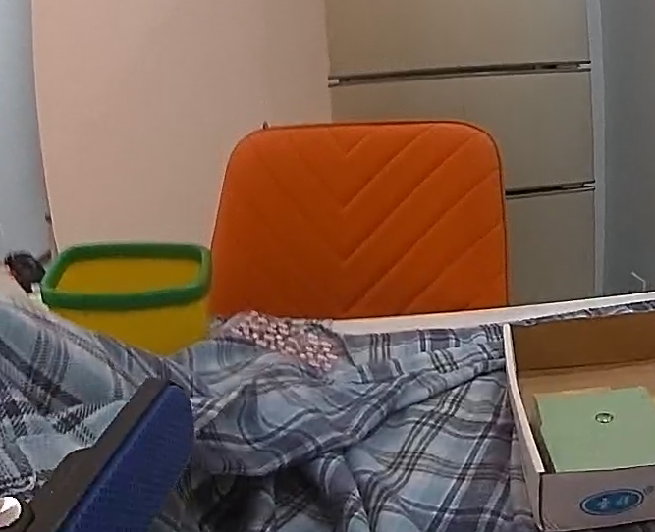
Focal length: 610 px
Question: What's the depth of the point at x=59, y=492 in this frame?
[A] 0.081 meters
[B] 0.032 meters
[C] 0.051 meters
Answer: A

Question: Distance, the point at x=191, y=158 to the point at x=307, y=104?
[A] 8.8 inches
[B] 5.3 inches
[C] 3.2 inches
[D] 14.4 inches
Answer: D

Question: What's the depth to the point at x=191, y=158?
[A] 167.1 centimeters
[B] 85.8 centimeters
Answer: A

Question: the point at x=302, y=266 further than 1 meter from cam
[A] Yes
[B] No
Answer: B

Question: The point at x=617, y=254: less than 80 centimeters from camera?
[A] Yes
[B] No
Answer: B

